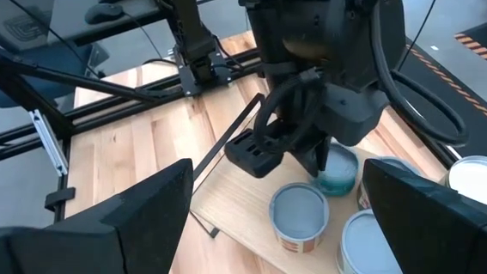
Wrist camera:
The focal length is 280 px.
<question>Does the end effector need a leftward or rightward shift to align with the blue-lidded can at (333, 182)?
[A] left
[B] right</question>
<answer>[B] right</answer>
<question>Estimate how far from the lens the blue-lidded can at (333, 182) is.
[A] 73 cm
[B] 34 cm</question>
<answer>[B] 34 cm</answer>
